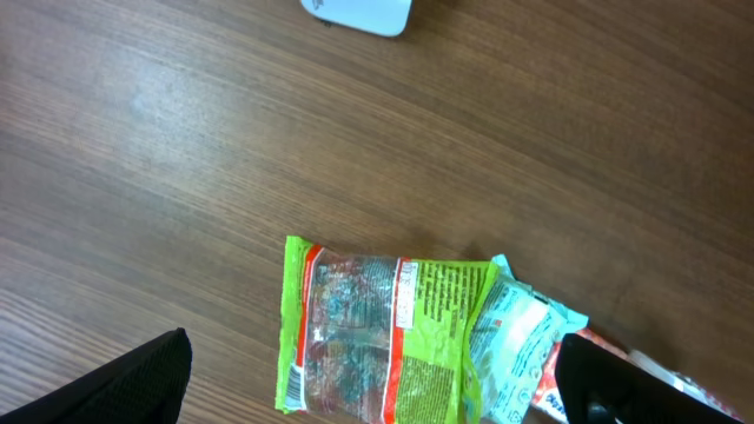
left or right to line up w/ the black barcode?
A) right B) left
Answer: B
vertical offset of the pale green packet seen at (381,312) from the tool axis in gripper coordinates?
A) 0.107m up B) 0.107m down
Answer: B
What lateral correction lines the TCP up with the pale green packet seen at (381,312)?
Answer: 0.004m to the right
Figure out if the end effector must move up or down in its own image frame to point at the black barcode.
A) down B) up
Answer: A
